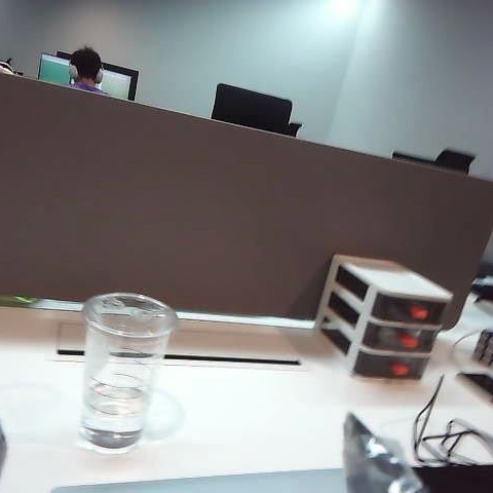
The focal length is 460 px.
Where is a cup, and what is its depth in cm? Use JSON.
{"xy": [125, 372], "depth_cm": 44.4}
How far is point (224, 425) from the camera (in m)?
0.556
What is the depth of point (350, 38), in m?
3.875
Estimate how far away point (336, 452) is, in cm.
55.4
